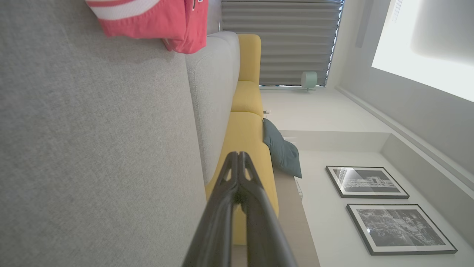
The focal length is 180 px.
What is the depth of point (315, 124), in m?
2.218
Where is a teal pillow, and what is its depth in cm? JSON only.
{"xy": [283, 150], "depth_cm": 141.8}
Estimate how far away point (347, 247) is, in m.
1.195
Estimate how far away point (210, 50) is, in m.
0.809
